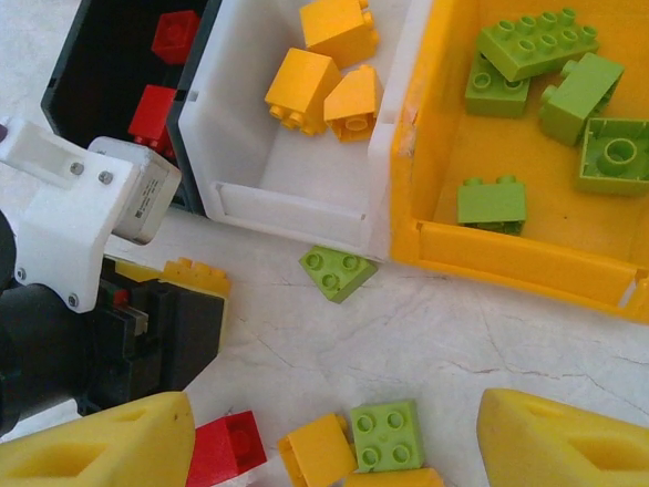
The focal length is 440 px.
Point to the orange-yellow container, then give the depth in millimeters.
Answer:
(521,265), 195 millimeters

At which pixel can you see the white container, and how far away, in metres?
(277,209), 0.246 metres

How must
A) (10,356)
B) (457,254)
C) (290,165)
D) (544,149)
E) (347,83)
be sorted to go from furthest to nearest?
(290,165) → (347,83) → (544,149) → (457,254) → (10,356)

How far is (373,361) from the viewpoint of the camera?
0.248 m

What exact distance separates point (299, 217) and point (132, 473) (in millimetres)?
182

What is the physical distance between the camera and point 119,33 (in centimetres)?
31.5

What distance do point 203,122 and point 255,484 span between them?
0.213m

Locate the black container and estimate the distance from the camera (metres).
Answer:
(111, 49), 0.312 metres

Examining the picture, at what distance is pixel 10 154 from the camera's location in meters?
0.156

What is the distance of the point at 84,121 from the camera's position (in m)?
0.307

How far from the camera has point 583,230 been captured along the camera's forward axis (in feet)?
0.726

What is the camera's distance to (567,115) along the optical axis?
21.0 centimetres

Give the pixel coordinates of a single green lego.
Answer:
(338, 273)

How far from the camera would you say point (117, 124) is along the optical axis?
331 millimetres

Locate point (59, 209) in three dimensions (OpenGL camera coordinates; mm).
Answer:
(-108, 14, -177)

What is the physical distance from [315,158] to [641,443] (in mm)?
247

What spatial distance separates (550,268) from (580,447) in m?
0.137

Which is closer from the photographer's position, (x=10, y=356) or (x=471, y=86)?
(x=10, y=356)

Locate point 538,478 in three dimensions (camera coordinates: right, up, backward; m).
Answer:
(0.034, -0.037, -0.067)

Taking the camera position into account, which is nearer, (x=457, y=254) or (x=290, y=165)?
(x=457, y=254)

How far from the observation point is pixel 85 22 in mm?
293
